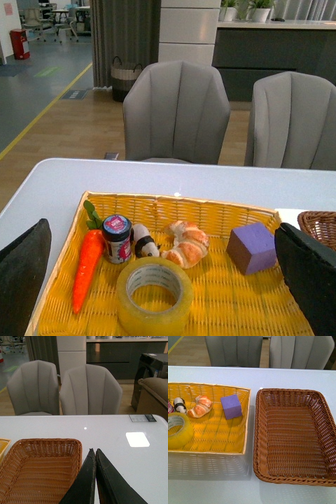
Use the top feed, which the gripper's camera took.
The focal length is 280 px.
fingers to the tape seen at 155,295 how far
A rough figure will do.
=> 39 cm
